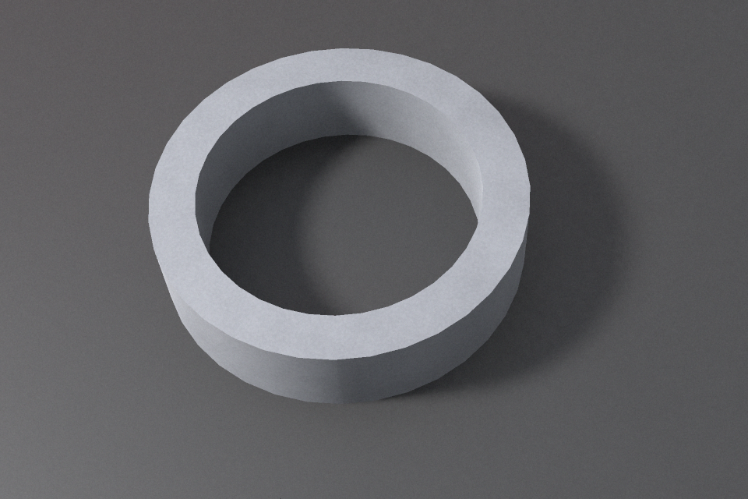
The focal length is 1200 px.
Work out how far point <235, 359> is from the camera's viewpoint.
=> Point <235, 359> sits about 304 mm away.
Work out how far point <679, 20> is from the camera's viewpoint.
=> Point <679, 20> sits about 376 mm away.
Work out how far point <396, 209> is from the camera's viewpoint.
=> Point <396, 209> sits about 341 mm away.
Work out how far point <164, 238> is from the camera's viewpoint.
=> Point <164, 238> sits about 310 mm away.
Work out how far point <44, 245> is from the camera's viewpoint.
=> Point <44, 245> sits about 340 mm away.
